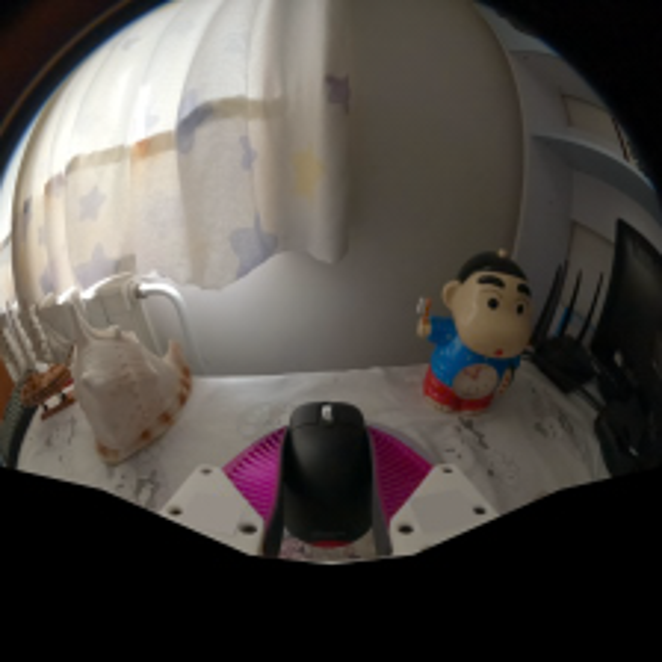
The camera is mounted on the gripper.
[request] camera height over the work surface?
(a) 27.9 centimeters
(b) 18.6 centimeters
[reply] (a)
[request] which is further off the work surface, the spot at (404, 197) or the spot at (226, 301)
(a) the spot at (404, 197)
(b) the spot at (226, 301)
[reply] (a)
